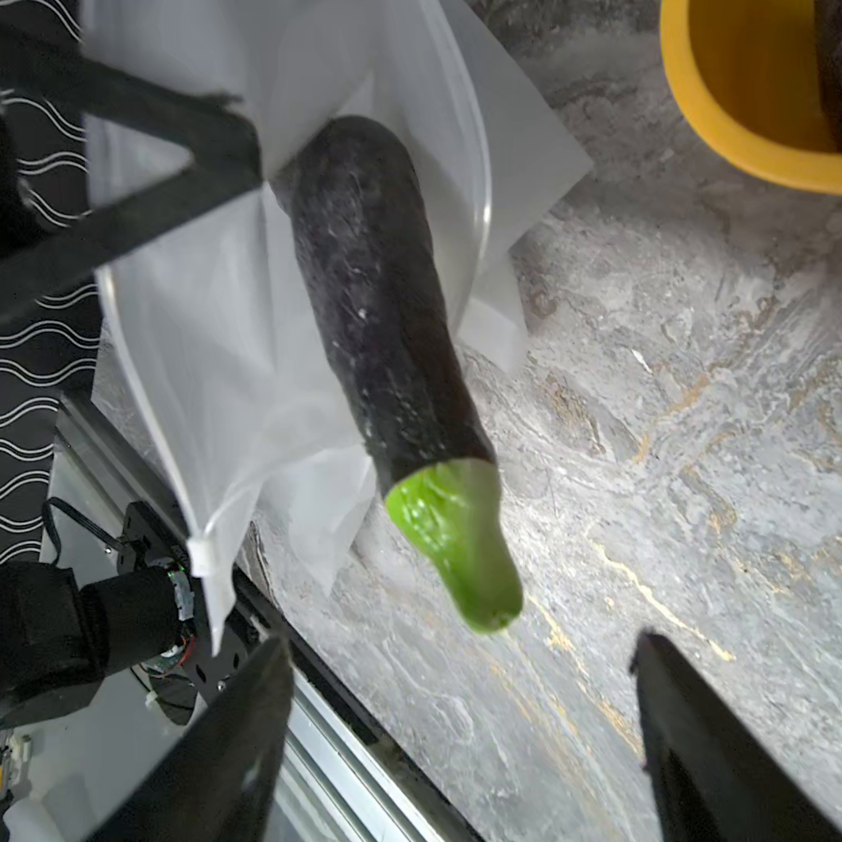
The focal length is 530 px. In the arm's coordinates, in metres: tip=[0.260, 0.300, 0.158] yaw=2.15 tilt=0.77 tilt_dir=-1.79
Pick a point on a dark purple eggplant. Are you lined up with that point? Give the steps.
Dark purple eggplant: pixel (381, 311)
Spot straight below the gripper: (677, 518)
Offset right in the picture ~ -0.035 m
Offset up in the picture ~ 0.065 m
Picture right, in the arm's axes = (cos(yaw), sin(yaw)) = (cos(2.15), sin(2.15)) = (-0.547, 0.837)
Picture up, in the arm's axes = (-sin(yaw), cos(yaw)) = (-0.837, -0.547)
Move = offset right * picture right + offset up * picture up = -0.035 * (-0.547, 0.837) + 0.065 * (-0.837, -0.547) = (-0.035, -0.065) m
Target = tip + move = (0.260, 0.300) + (-0.035, -0.065) = (0.225, 0.235) m
Length of the move = sqrt((-0.035)**2 + (-0.065)**2) = 0.074 m
Lined up (within 0.02 m)? 0.074 >= 0.02, so no
